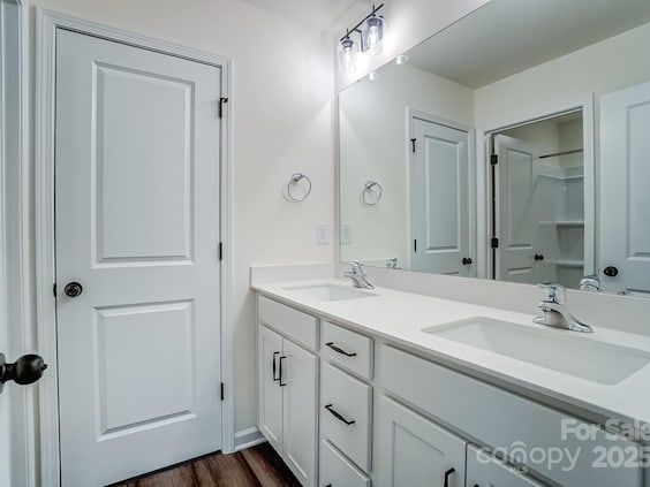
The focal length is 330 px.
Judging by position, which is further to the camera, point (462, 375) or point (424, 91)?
point (424, 91)

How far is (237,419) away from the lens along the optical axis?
179 cm

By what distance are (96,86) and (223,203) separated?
739mm

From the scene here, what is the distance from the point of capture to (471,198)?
56.8 inches

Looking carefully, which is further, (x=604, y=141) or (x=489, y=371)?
(x=604, y=141)

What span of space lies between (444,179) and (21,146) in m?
1.76

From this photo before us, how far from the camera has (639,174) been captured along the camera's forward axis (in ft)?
3.25

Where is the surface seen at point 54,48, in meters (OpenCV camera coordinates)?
(-1.13, -0.81, 1.34)

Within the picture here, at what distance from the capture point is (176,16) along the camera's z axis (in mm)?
1610

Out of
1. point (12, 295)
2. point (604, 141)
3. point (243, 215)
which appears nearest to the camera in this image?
point (604, 141)

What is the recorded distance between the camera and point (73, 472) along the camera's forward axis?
139 cm

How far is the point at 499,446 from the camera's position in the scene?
73 cm

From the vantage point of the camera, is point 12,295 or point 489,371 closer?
point 489,371

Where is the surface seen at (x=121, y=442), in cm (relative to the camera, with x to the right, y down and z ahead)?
(-94, 92, 149)

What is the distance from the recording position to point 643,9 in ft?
3.25

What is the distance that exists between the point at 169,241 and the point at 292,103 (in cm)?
107

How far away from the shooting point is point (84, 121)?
54.9 inches

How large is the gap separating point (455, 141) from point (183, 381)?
1737 mm

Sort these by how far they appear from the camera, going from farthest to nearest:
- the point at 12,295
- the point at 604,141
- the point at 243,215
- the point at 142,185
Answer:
the point at 243,215 → the point at 142,185 → the point at 12,295 → the point at 604,141

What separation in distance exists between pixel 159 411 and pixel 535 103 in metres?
2.07

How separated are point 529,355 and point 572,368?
0.11 meters

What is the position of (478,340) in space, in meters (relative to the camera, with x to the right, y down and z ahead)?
(0.53, 0.34, 1.18)

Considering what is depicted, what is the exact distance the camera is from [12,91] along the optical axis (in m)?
1.17
